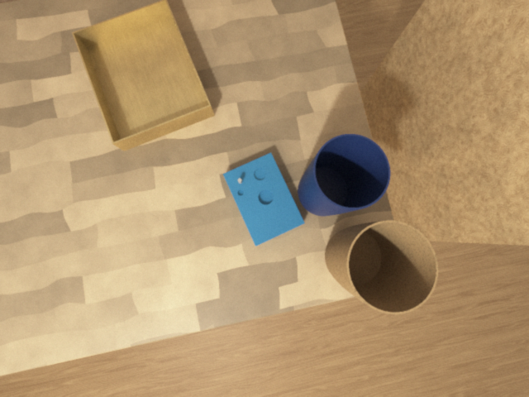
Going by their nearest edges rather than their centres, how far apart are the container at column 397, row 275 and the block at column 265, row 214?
4.6 cm

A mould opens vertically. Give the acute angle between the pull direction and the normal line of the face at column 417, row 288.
90°

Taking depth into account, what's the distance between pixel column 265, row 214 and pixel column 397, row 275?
19.9 cm

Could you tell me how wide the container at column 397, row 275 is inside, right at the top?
9.5 cm

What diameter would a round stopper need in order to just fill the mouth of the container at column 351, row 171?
8.0 cm

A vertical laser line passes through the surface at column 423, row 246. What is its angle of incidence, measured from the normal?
89°

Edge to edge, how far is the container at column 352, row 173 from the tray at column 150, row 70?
17.4 cm

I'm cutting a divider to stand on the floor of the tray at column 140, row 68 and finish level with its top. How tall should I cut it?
3.3 cm

